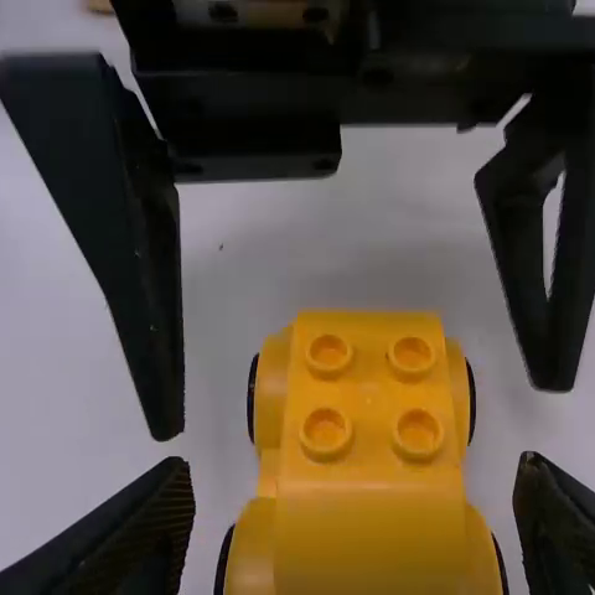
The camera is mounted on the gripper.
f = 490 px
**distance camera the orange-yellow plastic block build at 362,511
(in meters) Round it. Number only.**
0.07

